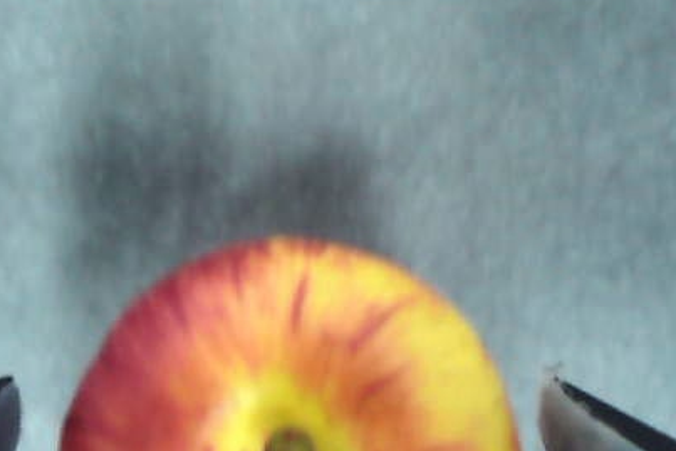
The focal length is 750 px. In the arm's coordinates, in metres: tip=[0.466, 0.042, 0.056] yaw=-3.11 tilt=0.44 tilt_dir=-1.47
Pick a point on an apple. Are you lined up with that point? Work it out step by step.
Apple: at (289, 446)
Where the gripper would land: (289, 396)
Gap right in the image: about 0.001 m
Gap up in the image: about -0.004 m
Image right, in the arm's axes = (cos(yaw), sin(yaw)) = (cos(-3.11), sin(-3.11)) = (-1.000, -0.032)
Image up, in the arm's axes = (-sin(yaw), cos(yaw)) = (0.032, -1.000)
Move = gap right * image right + gap up * image up = 0.001 * (-1.000, -0.032) + (-0.004) * (0.032, -1.000) = (-0.001, 0.004) m
Target = tip + move = (0.466, 0.042) + (-0.001, 0.004) = (0.465, 0.046) m
Distance to move = sqrt((-0.001)^2 + 0.004^2) = 0.004 m
Lined up (within 0.02 m)? 0.004 < 0.02, so yes
